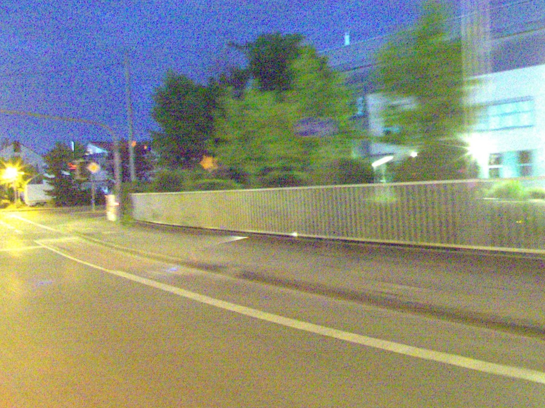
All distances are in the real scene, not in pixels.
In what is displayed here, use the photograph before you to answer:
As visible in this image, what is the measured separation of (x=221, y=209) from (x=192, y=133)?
12132mm

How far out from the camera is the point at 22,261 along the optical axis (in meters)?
13.7

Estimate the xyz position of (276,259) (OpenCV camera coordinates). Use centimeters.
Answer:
(10, 118, 1055)

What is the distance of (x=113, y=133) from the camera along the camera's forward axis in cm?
2585

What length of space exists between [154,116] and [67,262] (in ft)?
54.1

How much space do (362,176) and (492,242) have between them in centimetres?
354

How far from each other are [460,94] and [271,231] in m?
6.01

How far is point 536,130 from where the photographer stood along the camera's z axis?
30067mm

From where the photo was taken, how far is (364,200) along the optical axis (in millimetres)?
11586

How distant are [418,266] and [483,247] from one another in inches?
58.6

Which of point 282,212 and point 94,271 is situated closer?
point 94,271

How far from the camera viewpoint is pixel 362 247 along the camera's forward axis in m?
10.0

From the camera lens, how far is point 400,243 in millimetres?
9314

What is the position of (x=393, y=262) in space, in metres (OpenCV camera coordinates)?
(2.37, 1.11, 9.21)

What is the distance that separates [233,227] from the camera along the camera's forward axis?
15.4 meters

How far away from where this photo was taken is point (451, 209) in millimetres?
9402

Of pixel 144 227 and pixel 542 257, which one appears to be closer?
pixel 542 257

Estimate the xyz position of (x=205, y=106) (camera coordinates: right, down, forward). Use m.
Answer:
(-3.58, -5.18, 26.90)

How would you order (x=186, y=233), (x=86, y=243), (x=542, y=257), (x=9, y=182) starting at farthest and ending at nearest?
1. (x=9, y=182)
2. (x=86, y=243)
3. (x=186, y=233)
4. (x=542, y=257)

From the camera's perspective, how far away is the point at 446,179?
29.2ft

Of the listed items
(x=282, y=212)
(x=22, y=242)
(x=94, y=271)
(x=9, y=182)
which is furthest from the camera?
(x=9, y=182)

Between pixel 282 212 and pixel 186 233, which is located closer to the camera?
pixel 282 212

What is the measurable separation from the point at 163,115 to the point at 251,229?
51.6 feet
